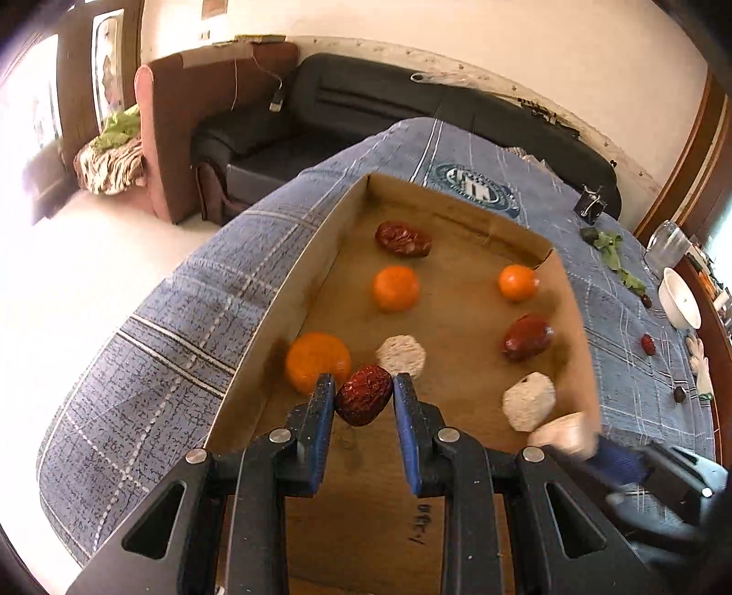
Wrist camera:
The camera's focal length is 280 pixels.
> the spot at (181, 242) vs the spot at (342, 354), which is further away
spot at (181, 242)
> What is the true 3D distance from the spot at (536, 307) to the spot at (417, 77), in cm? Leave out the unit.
132.4
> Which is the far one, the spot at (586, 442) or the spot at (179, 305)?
spot at (179, 305)
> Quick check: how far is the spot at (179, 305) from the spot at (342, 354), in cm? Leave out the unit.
11.1
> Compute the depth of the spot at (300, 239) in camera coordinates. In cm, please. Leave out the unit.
21.0
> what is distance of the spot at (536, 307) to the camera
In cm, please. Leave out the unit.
22.2
